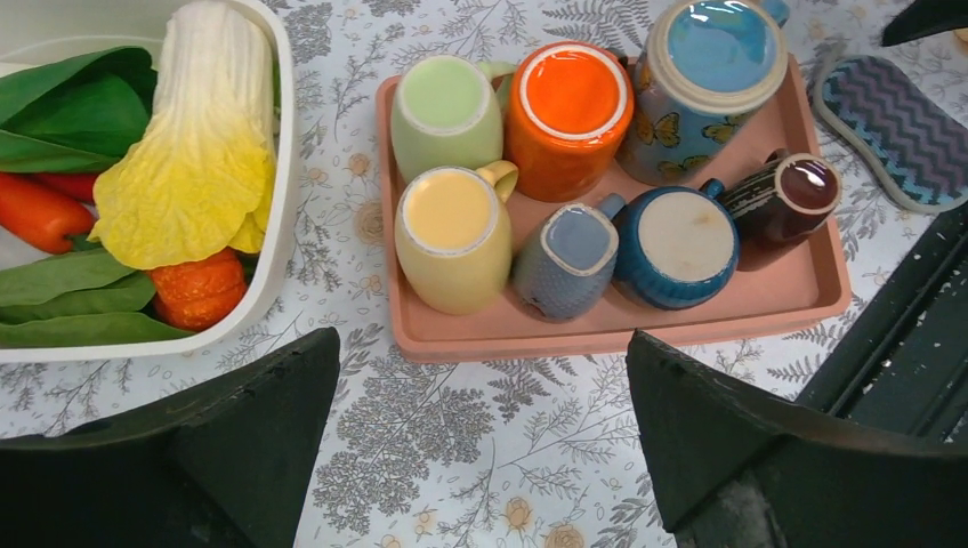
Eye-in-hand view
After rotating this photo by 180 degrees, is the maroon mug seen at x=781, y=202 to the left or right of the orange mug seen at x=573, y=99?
Left
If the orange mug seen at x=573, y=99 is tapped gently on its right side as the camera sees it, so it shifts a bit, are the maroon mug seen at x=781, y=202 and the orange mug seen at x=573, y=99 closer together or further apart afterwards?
Further apart
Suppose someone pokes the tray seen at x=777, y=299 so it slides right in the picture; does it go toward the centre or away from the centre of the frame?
Away from the centre
